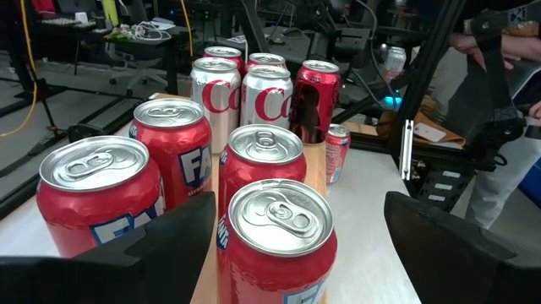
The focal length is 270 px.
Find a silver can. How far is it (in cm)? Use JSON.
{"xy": [215, 76], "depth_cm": 32.9}
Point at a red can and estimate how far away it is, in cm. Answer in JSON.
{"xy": [262, 155], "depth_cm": 18.5}
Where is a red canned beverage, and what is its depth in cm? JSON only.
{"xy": [98, 194], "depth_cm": 14.2}
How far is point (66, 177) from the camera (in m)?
0.143
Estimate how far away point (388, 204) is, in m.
0.103
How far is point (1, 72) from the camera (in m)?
3.010
